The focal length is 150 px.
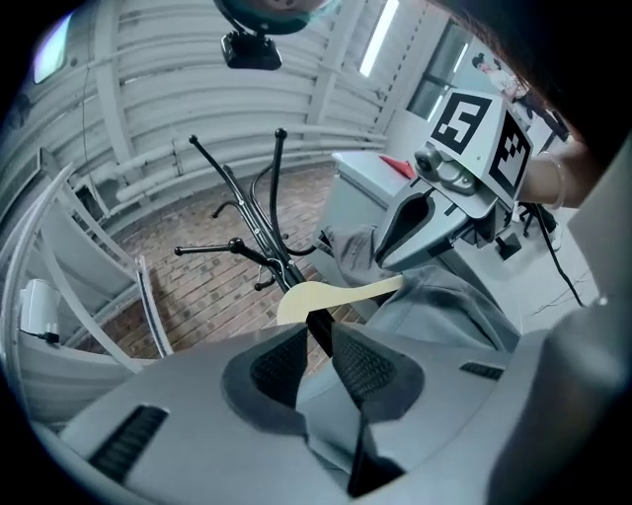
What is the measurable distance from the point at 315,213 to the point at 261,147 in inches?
30.77

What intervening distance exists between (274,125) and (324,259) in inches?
49.75

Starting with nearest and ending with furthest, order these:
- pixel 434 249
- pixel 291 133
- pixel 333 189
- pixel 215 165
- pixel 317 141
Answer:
pixel 434 249 < pixel 215 165 < pixel 333 189 < pixel 291 133 < pixel 317 141

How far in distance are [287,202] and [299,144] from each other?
76.3 centimetres

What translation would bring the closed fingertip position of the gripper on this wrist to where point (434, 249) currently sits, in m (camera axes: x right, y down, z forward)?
(0.105, -0.056, 0.012)

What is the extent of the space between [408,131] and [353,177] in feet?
10.427

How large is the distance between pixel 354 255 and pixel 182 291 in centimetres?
85.6

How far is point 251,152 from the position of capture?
1074mm

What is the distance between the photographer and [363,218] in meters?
0.454

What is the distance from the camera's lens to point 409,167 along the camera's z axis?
1.555ft

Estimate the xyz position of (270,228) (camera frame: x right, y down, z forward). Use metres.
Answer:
(-0.106, -0.052, 0.319)

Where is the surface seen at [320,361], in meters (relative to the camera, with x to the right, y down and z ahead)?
(0.012, 0.506, 0.594)

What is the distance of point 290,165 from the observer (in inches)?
61.35

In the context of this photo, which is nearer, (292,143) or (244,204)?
(244,204)

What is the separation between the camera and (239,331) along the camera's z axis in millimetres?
595

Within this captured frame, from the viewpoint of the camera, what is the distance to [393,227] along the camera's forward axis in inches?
6.59

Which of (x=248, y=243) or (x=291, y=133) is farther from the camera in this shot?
(x=291, y=133)

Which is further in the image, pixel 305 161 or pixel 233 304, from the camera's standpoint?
pixel 305 161

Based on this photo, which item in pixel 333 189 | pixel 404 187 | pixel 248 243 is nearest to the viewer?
pixel 404 187

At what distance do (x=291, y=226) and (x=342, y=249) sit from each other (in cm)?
81.7

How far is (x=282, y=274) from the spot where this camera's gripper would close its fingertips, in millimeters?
194

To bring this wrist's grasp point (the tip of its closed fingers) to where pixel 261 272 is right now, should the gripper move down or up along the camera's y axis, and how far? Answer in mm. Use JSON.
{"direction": "down", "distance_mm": 64}

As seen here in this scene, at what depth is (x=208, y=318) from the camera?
1.915 ft

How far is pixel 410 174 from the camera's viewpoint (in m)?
0.465

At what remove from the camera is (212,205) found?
3.145ft

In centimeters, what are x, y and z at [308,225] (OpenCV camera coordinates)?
(-6.9, -19.7, 110.0)

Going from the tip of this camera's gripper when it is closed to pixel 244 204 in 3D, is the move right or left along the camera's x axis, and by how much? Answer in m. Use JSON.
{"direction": "left", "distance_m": 0.190}
